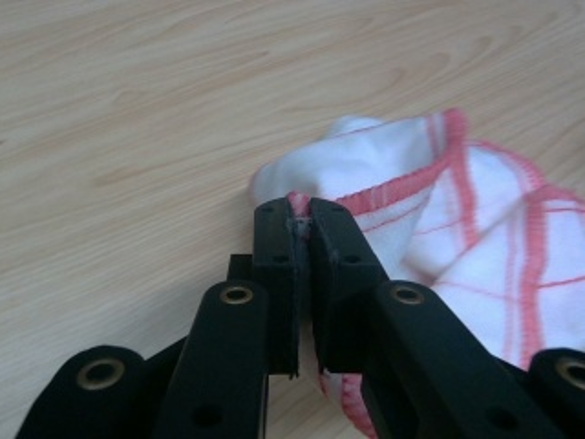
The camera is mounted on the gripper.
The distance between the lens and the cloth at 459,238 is 7.1 in.
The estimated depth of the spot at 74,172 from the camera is 7.9 in.
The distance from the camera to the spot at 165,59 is 10.3 in.
